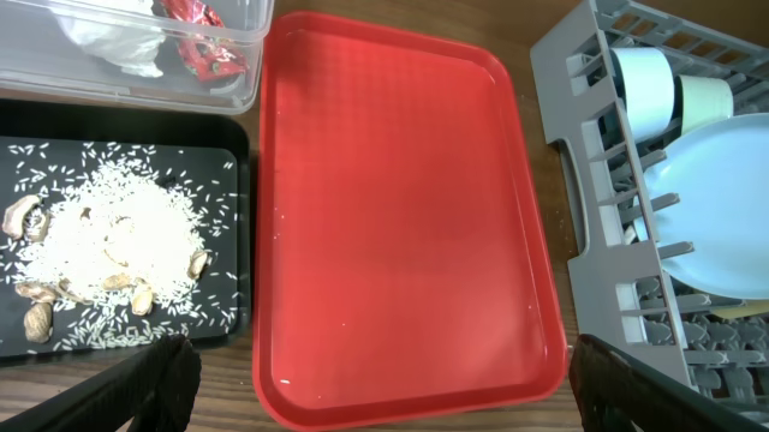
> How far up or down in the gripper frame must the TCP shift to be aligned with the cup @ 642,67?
1.4 inches up
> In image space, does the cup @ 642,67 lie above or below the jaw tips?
above
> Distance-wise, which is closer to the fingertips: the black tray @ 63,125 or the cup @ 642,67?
black tray
